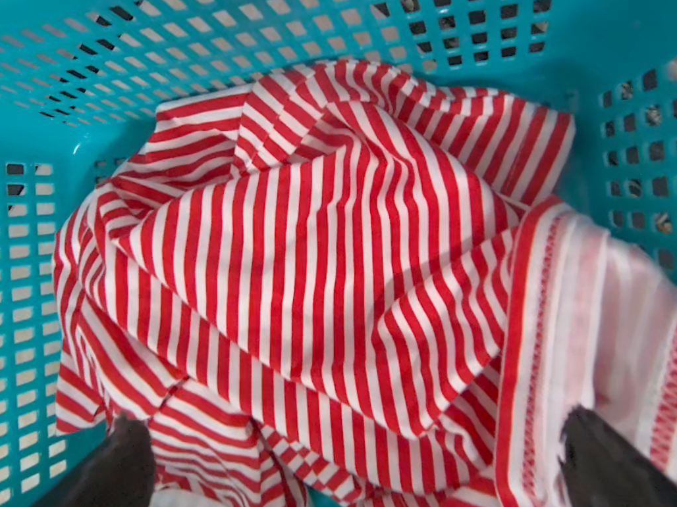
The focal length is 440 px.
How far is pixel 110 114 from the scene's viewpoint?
23.0 centimetres

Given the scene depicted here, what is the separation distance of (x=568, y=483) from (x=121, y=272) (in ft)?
0.599

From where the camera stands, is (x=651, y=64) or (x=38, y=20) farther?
(x=38, y=20)

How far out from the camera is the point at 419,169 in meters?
0.176

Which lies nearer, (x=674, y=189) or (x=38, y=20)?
(x=674, y=189)

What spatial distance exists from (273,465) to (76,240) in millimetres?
143

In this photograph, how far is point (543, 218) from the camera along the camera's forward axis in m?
0.142

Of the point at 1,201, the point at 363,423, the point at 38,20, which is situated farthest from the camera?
the point at 1,201

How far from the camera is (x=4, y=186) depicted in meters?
0.244

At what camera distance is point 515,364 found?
14.9cm

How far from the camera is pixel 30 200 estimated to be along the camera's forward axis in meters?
0.254

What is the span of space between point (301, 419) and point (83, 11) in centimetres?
16.7

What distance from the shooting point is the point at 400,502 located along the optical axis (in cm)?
20.4

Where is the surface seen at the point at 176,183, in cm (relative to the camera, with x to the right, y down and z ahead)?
(-7.5, -3.2, 20.8)

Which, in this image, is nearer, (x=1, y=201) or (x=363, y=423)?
(x=363, y=423)

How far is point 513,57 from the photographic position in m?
0.164

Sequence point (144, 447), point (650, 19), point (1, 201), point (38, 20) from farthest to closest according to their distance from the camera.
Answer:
point (1, 201) → point (38, 20) → point (650, 19) → point (144, 447)

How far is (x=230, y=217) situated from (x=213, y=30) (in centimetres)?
7.0

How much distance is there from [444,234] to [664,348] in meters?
0.082

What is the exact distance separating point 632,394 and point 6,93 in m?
0.272

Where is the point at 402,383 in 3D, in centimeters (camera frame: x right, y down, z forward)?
(2.6, 4.7, 18.5)

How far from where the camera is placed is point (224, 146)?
0.197 m

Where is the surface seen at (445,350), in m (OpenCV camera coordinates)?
(0.042, 0.034, 0.178)
